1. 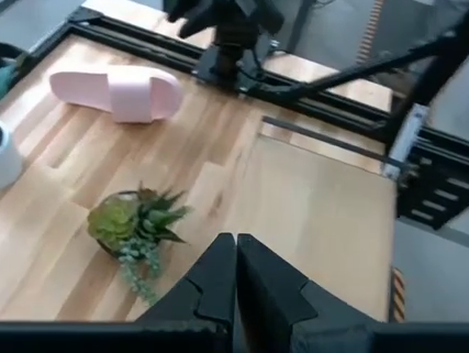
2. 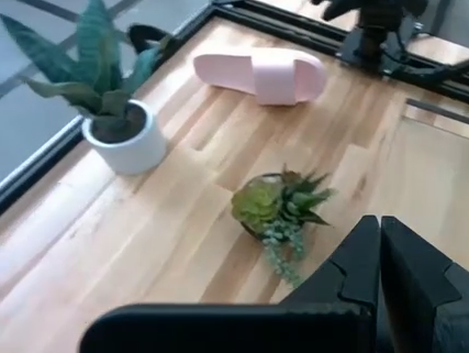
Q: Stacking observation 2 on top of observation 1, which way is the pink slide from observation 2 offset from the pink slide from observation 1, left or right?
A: right
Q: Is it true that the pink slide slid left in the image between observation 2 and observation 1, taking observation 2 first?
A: yes
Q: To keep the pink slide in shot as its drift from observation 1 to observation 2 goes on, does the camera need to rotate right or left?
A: right
